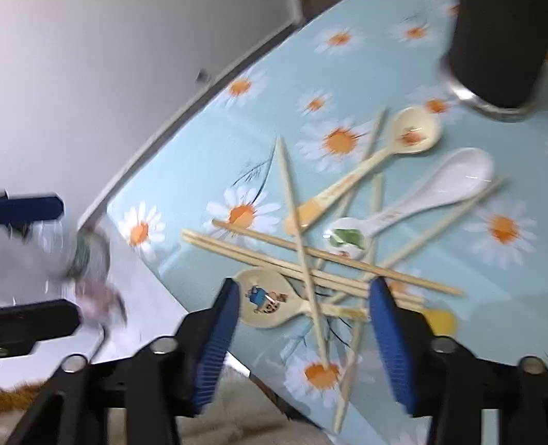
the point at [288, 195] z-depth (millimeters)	237
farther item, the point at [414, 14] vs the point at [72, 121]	point at [72, 121]
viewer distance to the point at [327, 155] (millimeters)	246
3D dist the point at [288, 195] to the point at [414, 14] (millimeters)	300
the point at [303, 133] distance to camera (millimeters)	260
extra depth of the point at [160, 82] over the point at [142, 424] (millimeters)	1289
